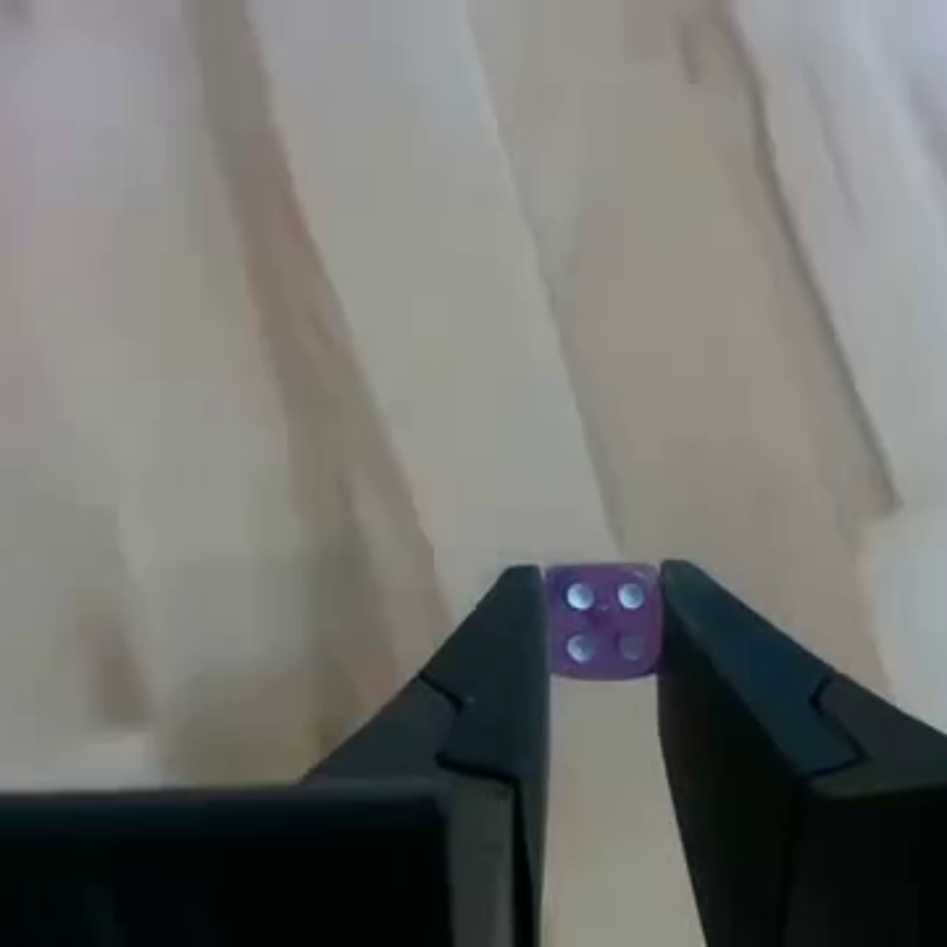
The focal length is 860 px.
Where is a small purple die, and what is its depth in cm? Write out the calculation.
Pixel: (595, 627)
Edges: (605, 564), (605, 679)
Size in the image = 679 − 564 = 115 px
Actual size ≈ 1.4 cm
Depth = focal length × actual size ÷ size in the image = 860 × 1.4 ÷ 115 = 10.5 cm
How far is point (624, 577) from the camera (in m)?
0.10
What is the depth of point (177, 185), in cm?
16.7
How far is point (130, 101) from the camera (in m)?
0.17
